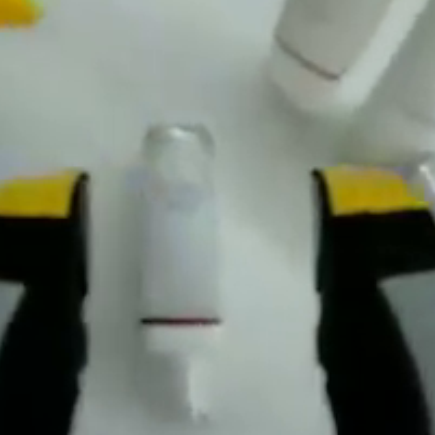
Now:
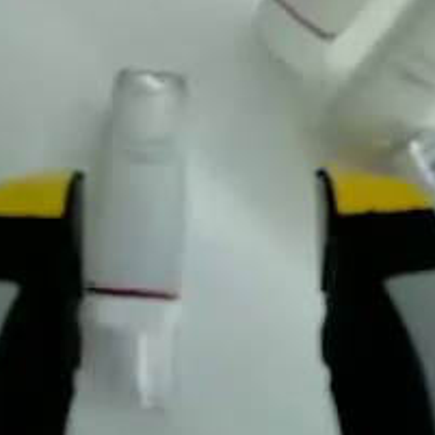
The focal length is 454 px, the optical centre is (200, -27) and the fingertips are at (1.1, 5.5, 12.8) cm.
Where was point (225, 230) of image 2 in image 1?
[255, 262]
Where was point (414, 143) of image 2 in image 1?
[424, 166]
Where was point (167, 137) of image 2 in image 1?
[197, 183]
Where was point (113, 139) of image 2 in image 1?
[148, 189]
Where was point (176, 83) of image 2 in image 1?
[202, 133]
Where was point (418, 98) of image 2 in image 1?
[424, 124]
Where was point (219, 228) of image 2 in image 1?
[250, 260]
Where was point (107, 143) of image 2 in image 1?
[143, 193]
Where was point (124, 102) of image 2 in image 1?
[155, 154]
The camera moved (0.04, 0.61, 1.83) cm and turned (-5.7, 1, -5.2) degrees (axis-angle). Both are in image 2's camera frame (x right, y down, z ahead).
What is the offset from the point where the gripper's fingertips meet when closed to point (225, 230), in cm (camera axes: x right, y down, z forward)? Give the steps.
Same point in image 1: (255, 262)
Lens distortion: too large to triangulate
Depth by eye: about 15.2 cm
Right of the camera: about 0.9 cm
Down from the camera: about 9.8 cm
From the fingertips = (right, down, depth) - fingertips = (0.9, 9.8, 15.2) - (1.1, 5.5, 12.8) = (-0.2, 4.3, 2.4) cm
Between the fingers? no
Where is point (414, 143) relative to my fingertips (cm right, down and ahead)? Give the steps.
Same point in image 1: (424, 166)
Lens distortion: too large to triangulate
Depth by eye: about 16.2 cm
Right of the camera: about 8.8 cm
Down from the camera: about 7.0 cm
From the fingertips = (right, down, depth) - fingertips = (8.8, 7.0, 16.2) - (1.1, 5.5, 12.8) = (7.7, 1.5, 3.4) cm
Between the fingers? no
